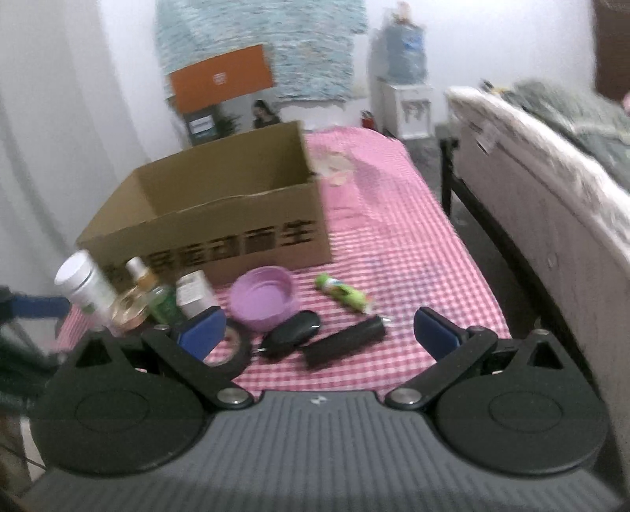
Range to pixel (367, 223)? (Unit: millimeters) 393 mm
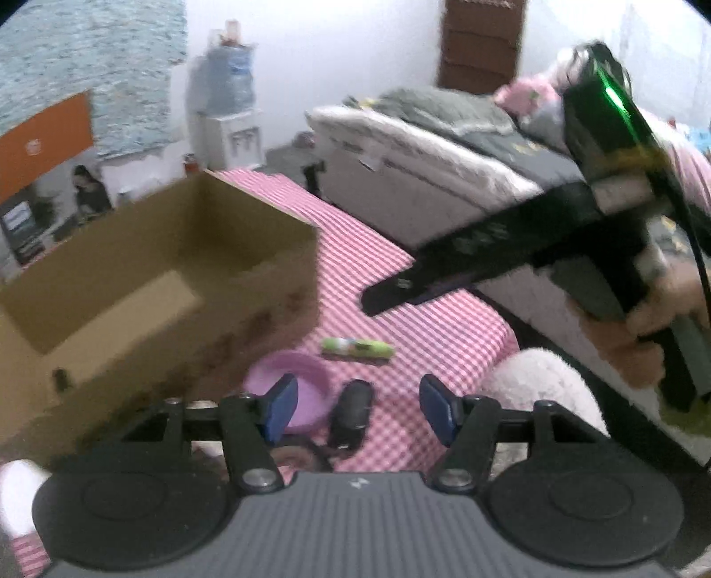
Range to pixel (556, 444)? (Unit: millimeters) 66 mm
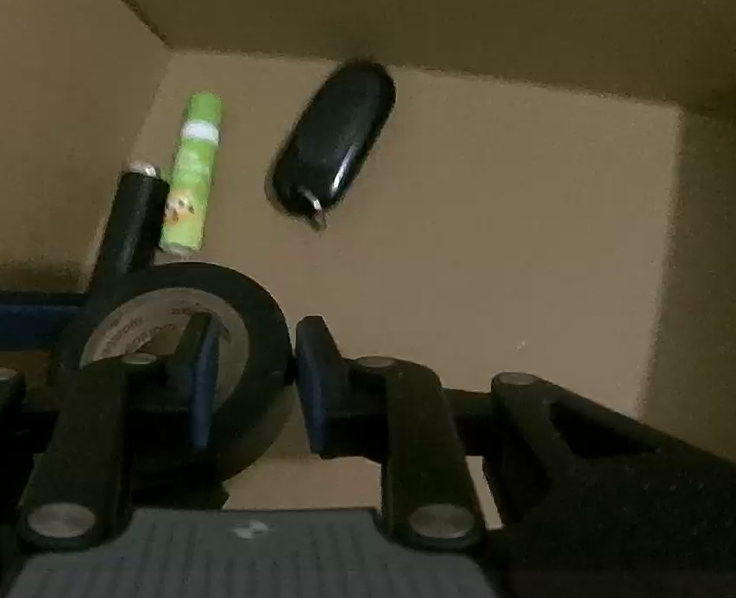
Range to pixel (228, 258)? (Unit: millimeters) 249 mm
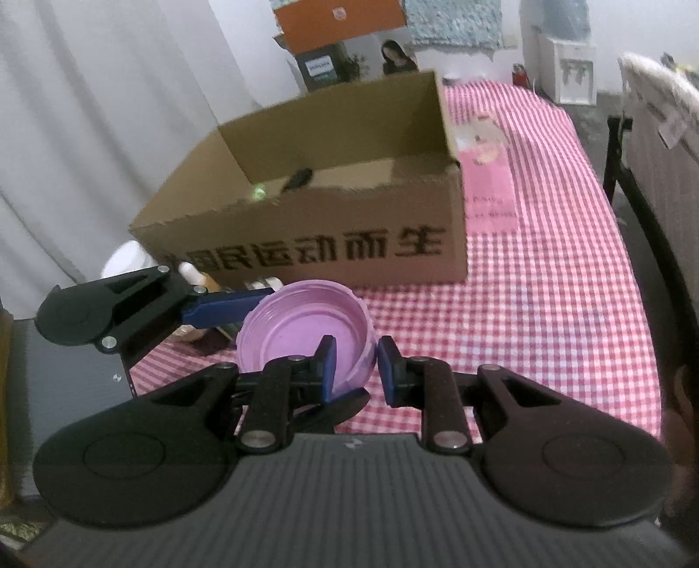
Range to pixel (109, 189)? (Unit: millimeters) 1017 mm
